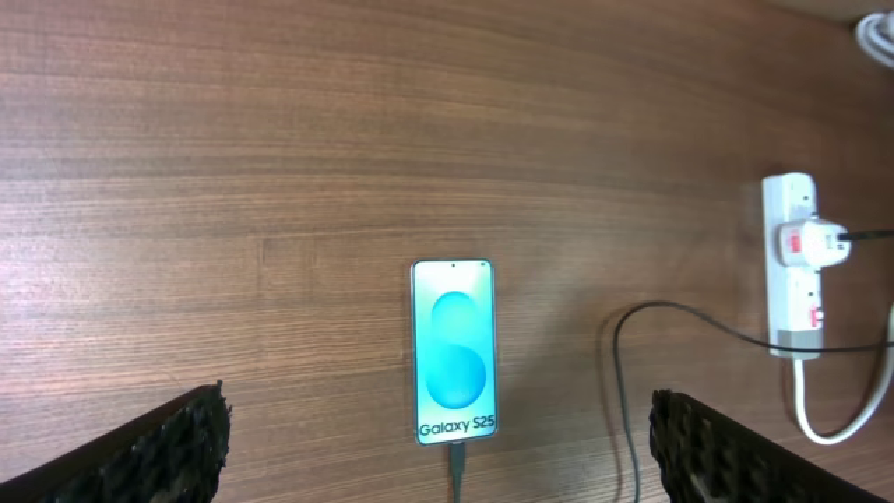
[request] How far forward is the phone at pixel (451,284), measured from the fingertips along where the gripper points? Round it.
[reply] 10 inches
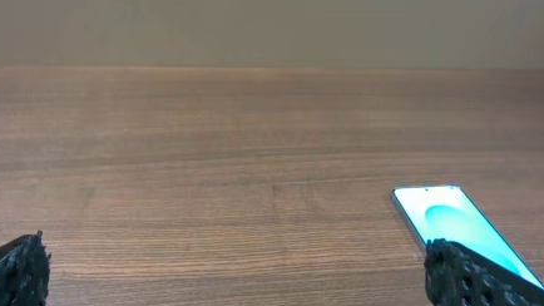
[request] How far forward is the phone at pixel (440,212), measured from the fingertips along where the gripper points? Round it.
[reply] 8 inches
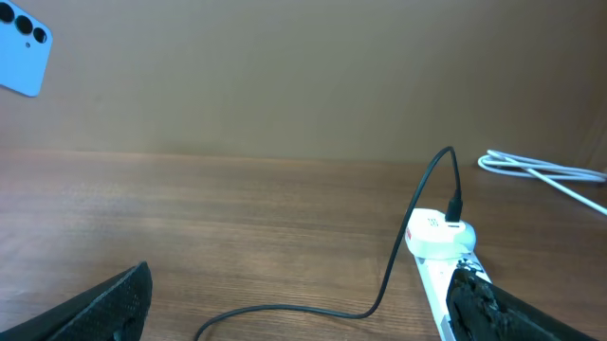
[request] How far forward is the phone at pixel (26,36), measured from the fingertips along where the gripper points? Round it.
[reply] 8 inches
